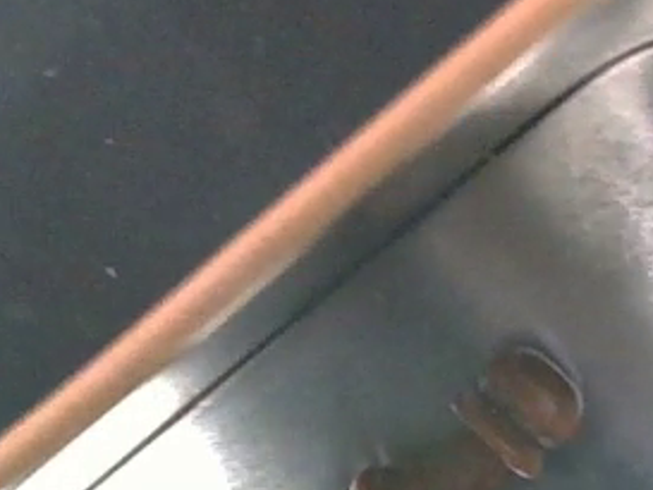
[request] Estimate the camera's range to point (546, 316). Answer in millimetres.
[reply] Somewhere near 102 mm.
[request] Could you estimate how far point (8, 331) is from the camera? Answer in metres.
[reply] 0.123 m or so.
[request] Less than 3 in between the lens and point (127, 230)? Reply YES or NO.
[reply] NO
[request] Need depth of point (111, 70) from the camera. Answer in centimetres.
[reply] 11.8 cm, roughly.
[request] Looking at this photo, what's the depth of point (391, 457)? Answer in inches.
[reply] Approximately 4.3 in.
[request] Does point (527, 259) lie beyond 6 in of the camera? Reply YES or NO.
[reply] NO
